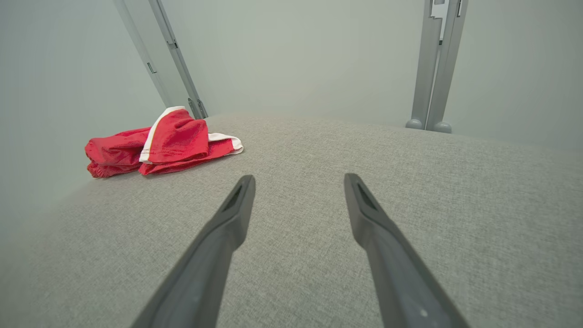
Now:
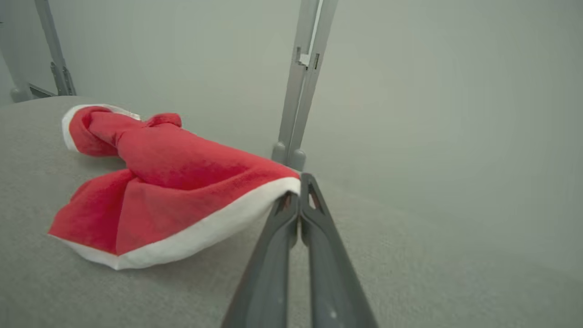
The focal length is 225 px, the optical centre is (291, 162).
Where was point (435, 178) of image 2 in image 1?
out of view
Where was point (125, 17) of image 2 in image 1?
[240, 40]
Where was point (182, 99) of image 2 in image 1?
[298, 100]
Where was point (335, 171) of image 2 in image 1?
[500, 141]
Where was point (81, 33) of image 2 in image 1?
[206, 66]
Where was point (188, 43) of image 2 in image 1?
[299, 42]
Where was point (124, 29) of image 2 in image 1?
[240, 51]
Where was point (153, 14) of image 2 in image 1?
[264, 27]
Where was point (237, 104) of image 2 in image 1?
[357, 88]
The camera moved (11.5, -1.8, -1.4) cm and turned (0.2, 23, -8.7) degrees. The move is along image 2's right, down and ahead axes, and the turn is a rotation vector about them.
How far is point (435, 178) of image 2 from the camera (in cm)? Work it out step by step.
In image 1: out of view, so can't triangulate
Depth by eye ≈ 55.4 cm
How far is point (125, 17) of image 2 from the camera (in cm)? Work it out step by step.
In image 1: (240, 40)
Lens distortion: too large to triangulate
Depth by eye ≈ 67.3 cm
